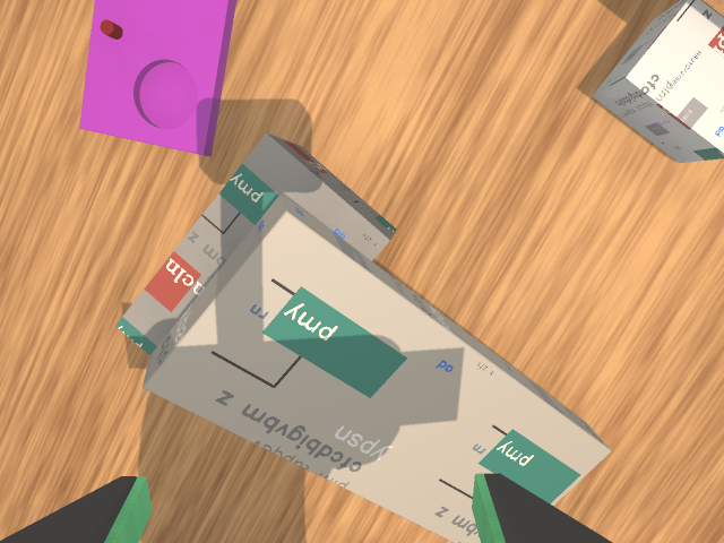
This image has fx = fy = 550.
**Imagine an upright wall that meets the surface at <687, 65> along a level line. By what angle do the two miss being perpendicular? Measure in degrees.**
0 deg

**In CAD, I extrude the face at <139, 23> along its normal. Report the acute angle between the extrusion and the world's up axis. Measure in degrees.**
0 deg

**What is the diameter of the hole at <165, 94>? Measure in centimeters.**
3.4 centimetres

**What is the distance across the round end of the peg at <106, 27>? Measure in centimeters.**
0.7 centimetres

